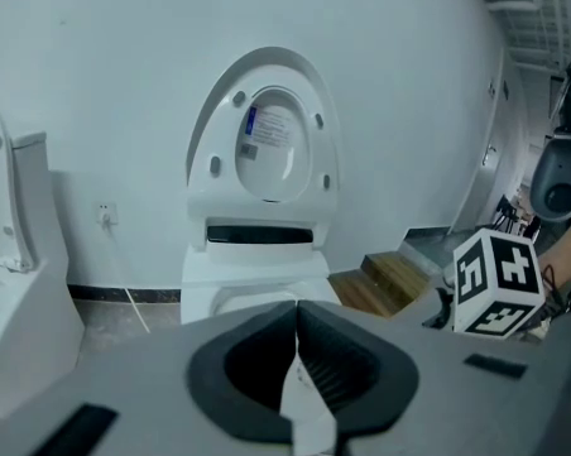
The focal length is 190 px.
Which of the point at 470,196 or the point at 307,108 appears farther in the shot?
the point at 470,196

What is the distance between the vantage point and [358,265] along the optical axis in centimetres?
112.9

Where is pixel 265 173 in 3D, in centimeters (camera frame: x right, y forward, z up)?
(-5.5, 50.9, 14.9)

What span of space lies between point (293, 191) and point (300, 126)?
7.50 inches

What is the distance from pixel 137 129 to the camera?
1.395ft

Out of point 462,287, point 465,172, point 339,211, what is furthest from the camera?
point 465,172

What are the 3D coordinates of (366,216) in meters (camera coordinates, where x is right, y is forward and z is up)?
(0.423, 0.939, 0.055)

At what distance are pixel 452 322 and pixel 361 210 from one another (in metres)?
0.79

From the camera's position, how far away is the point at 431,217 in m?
1.23

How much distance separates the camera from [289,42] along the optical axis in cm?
43.1

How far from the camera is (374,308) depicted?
0.87 meters

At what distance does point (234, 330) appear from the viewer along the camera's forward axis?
0.254 ft

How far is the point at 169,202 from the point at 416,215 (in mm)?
1373

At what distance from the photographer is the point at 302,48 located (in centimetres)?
45.2

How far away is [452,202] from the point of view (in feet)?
4.22

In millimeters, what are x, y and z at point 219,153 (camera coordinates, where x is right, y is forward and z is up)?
(-146, 386, 161)

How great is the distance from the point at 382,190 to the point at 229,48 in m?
0.88

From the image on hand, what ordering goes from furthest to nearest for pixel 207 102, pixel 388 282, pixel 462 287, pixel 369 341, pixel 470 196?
1. pixel 470 196
2. pixel 388 282
3. pixel 207 102
4. pixel 462 287
5. pixel 369 341

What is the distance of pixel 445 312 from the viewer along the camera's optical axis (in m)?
0.18

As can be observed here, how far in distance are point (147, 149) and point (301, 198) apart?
473mm

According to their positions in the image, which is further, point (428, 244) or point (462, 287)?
point (428, 244)

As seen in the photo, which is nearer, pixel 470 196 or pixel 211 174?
pixel 211 174

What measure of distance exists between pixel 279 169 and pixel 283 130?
11.3cm
